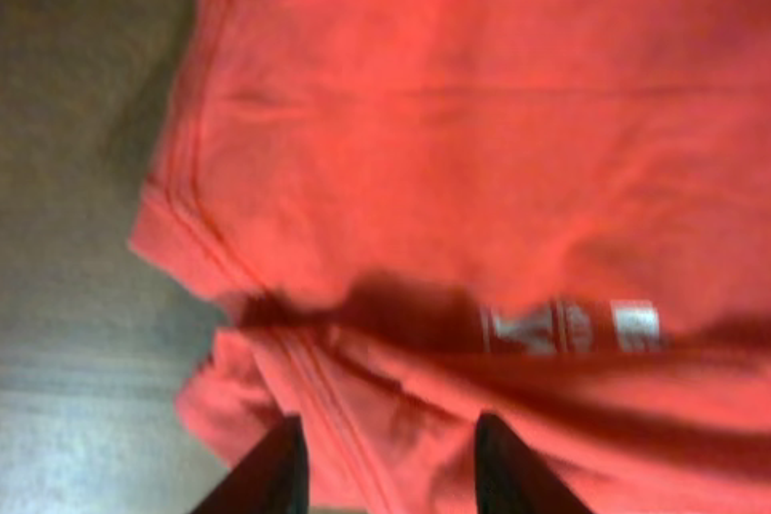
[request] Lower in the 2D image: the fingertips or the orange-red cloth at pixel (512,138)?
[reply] the fingertips
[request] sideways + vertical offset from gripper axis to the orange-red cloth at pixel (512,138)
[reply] right by 4.4 cm and up by 2.7 cm
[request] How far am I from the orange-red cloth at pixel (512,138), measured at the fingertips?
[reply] approx 13.1 cm
